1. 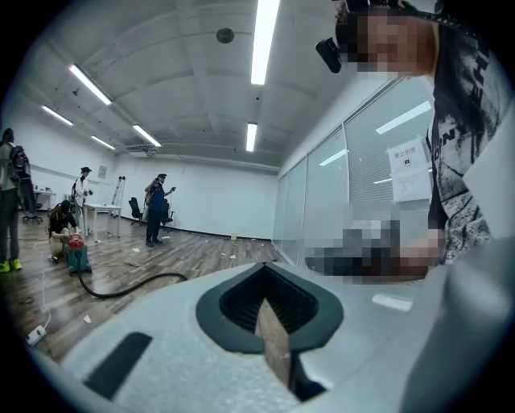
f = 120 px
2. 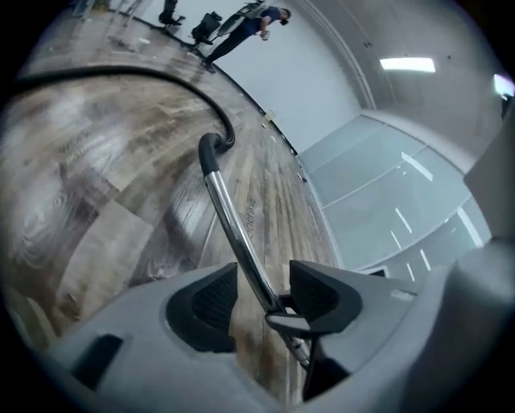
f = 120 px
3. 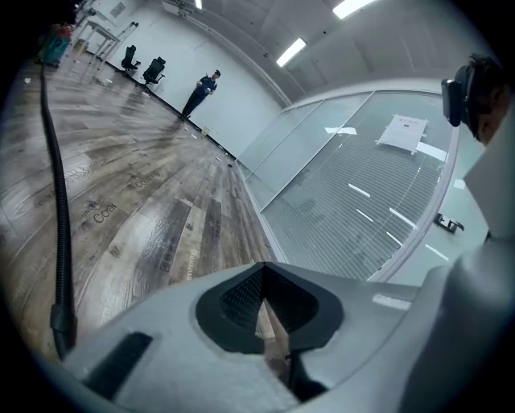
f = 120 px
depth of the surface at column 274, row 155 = 2.0 m.
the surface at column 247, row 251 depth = 0.7 m.
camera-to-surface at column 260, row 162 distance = 2.3 m.
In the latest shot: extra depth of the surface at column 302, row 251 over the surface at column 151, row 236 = 0.5 m.
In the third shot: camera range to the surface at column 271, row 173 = 1.8 m.
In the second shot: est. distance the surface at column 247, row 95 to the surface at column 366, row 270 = 4.3 m.
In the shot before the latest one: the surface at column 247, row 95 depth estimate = 2.5 m.
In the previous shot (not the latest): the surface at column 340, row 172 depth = 2.2 m.
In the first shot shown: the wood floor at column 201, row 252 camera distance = 2.6 m.
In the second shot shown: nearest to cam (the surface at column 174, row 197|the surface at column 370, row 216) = The surface at column 174, row 197.
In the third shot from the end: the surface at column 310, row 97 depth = 2.1 m.
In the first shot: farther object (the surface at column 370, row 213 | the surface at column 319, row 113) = The surface at column 319, row 113.
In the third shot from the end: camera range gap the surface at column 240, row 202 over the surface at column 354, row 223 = 3.4 m.
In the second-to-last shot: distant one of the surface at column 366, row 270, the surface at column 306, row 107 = The surface at column 306, row 107.
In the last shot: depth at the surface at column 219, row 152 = 2.9 m.
